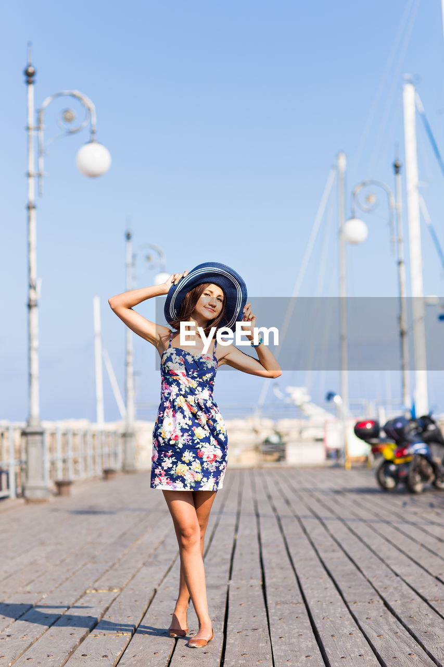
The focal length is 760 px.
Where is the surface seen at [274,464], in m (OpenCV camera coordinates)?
(1.59, 3.99, 23.16)

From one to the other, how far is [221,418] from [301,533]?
181 inches

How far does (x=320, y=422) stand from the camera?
2411 cm

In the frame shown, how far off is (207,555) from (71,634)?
2846 mm

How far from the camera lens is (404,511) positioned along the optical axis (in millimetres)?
10008

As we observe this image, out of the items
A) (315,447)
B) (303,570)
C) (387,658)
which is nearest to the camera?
(387,658)

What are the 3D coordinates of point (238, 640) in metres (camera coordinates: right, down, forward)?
(0.09, 1.62, 4.01)

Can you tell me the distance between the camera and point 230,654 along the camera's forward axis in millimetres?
3730

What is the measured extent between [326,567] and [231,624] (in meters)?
2.00

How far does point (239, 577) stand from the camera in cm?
586

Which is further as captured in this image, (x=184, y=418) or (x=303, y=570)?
(x=303, y=570)

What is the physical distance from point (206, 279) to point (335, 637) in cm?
201

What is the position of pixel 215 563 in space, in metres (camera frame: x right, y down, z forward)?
(-0.05, 1.96, 6.50)

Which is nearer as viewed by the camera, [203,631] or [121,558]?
[203,631]

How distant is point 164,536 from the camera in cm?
813

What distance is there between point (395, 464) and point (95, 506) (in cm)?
493

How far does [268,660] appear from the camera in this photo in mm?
3613

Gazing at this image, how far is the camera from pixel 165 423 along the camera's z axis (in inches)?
153

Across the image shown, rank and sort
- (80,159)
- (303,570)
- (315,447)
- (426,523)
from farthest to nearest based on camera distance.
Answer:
(315,447) > (80,159) > (426,523) > (303,570)

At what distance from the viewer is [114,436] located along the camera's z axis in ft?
73.7

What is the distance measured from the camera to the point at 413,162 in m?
14.9

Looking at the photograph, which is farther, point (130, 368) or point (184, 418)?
point (130, 368)

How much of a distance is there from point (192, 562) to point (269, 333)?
4.12 feet
